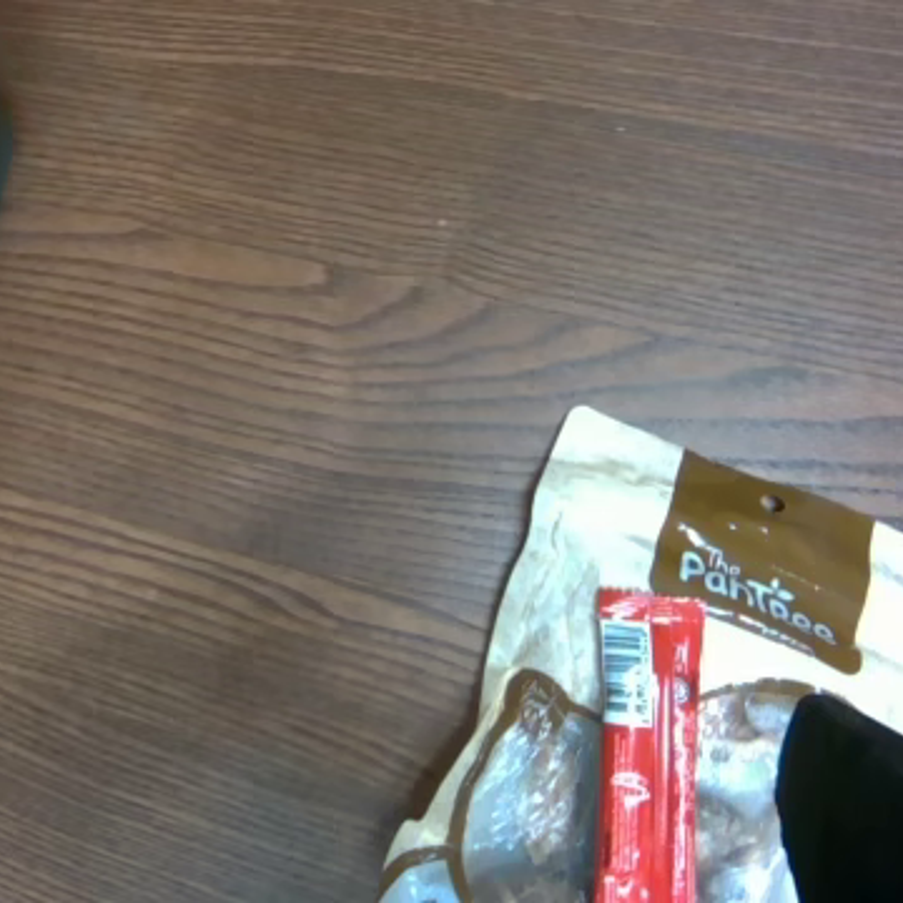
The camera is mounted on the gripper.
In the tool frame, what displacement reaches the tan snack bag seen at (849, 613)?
Shift 6.7 in right, 3.7 in down and 5.9 in forward.
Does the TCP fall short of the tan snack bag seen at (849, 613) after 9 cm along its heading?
yes
